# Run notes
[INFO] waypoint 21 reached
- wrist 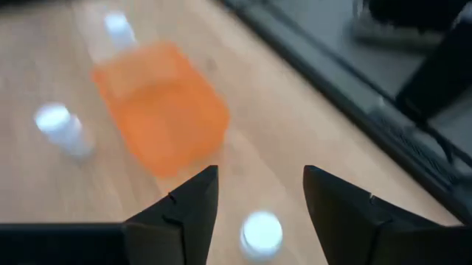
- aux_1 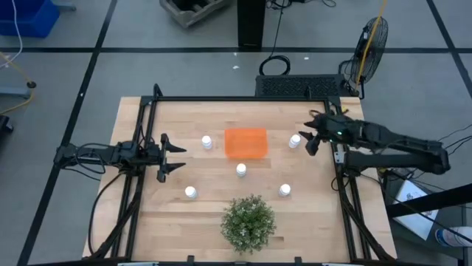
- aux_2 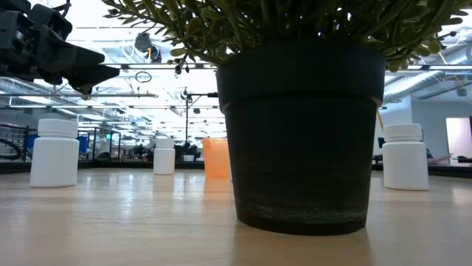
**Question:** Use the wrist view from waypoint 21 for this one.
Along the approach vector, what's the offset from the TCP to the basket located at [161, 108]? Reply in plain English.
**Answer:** 0.274 m forward.

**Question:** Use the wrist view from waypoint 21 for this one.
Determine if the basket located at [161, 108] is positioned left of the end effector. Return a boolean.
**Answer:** True

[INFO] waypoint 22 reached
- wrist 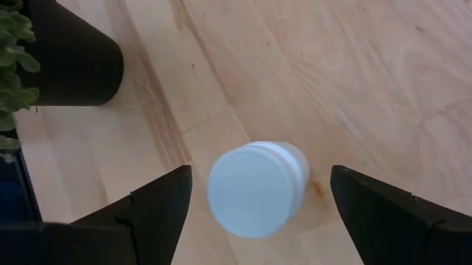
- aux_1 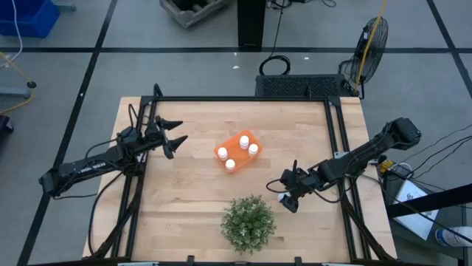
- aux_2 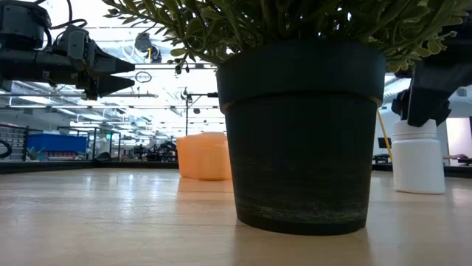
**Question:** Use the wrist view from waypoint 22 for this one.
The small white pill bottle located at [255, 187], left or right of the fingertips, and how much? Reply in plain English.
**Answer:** Looks like 0.003 m left.

